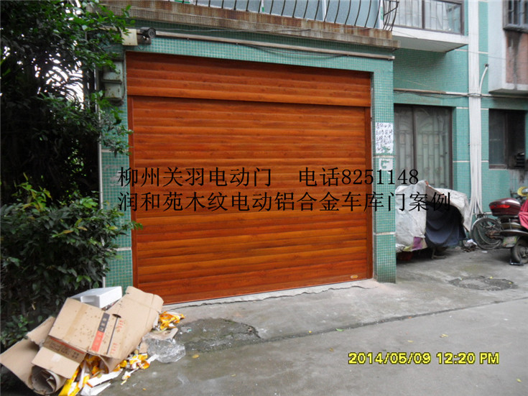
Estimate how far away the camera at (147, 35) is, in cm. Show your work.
Edges: (136, 35), (156, 35)
Physical span ≈ 17.8 cm
Span in the image = 156 − 136 = 20 px
Focal length ≈ 410 px
Distance = focal length × physical span / span in the image = 410 × 17.8 / 20 = 364.9 cm
